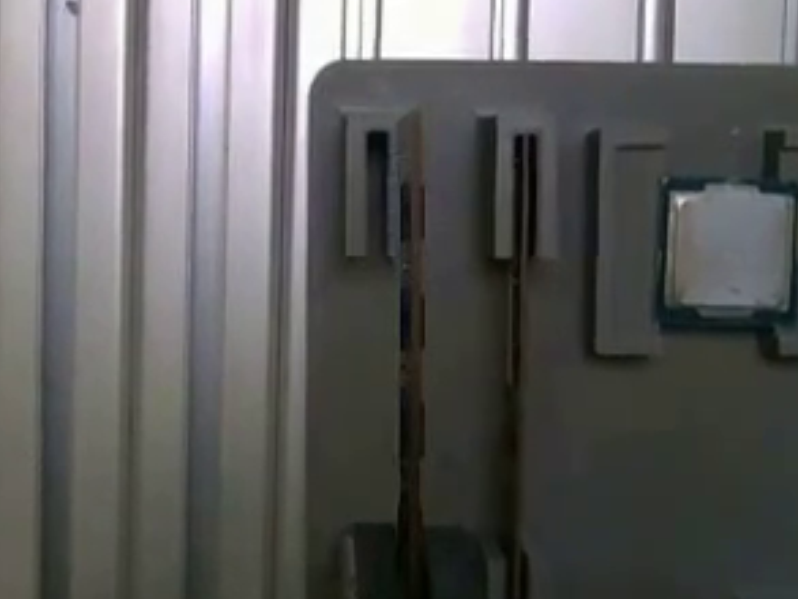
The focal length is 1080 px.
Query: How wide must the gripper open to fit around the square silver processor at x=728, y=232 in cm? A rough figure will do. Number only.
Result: 3
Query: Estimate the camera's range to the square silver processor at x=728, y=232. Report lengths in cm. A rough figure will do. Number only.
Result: 27
